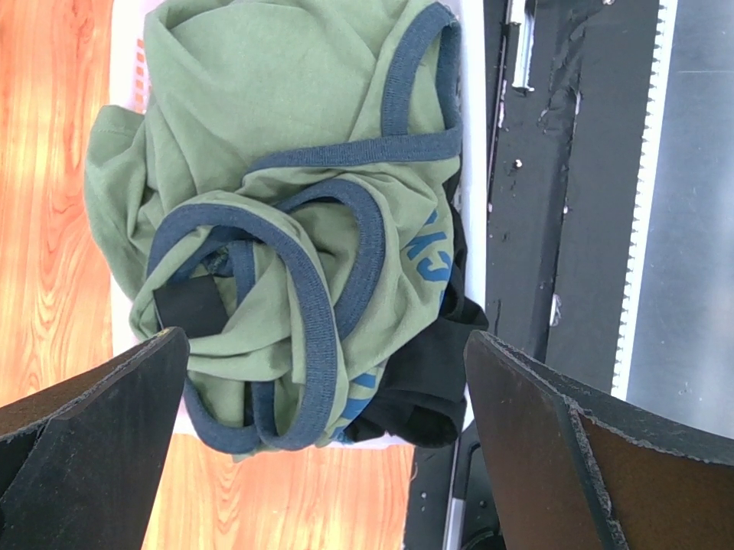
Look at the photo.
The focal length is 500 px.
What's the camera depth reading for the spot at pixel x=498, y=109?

17.3 in

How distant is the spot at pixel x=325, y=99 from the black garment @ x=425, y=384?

7.1 in

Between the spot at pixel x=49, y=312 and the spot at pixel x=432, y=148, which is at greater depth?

the spot at pixel x=49, y=312

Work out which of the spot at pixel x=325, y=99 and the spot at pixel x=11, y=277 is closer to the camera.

the spot at pixel x=325, y=99

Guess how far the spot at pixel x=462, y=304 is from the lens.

12.5 in

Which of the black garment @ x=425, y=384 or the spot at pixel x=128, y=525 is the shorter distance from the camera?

the spot at pixel x=128, y=525

